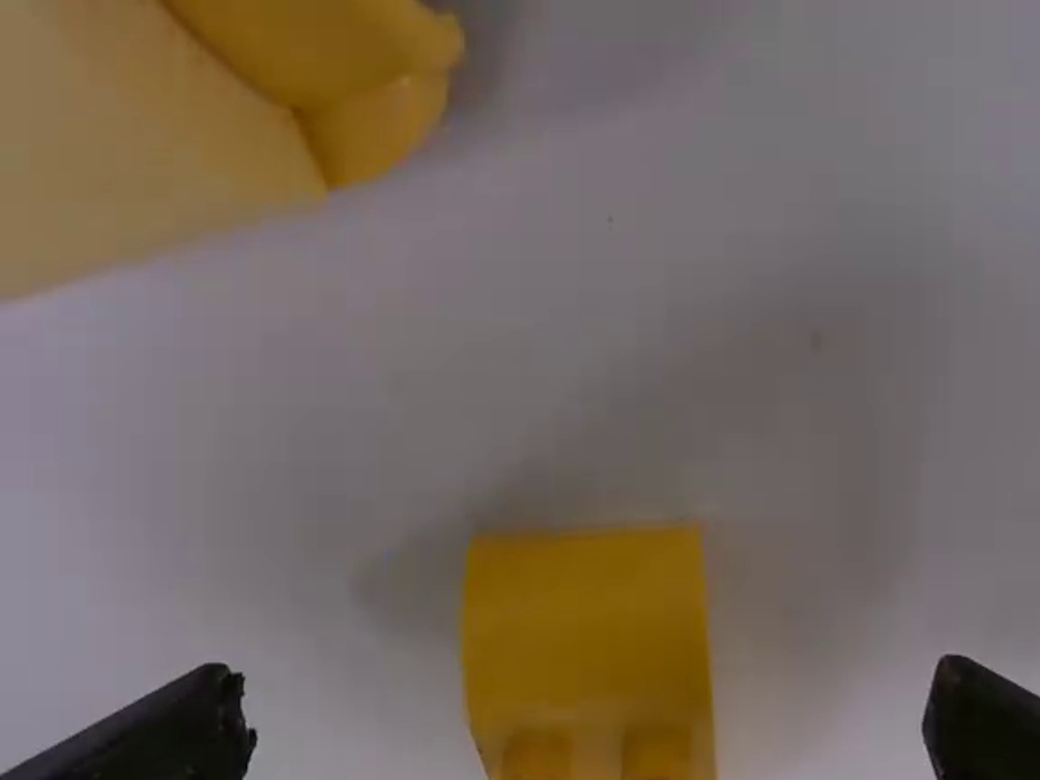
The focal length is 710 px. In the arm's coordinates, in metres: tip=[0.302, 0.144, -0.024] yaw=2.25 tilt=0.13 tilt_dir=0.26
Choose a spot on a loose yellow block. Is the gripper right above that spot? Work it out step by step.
Loose yellow block: pixel (594, 687)
Spot straight below the gripper: (585, 701)
Offset right in the image ≈ 0.002 m
Offset up in the image ≈ 0.011 m
Image right, in the arm's axes = (cos(yaw), sin(yaw)) = (cos(2.25), sin(2.25)) = (-0.628, 0.778)
Image up, in the arm's axes = (-sin(yaw), cos(yaw)) = (-0.778, -0.628)
Move = offset right · image right + offset up · image up = 0.002 · (-0.628, 0.778) + 0.011 · (-0.778, -0.628) = (-0.010, -0.005) m
New position = tip + move = (0.302, 0.144) + (-0.010, -0.005) = (0.292, 0.139) m
Distance to move = √((-0.010)² + (-0.005)²) = 0.011 m
Lined up (within 0.02 m)? 0.011 < 0.02, so yes
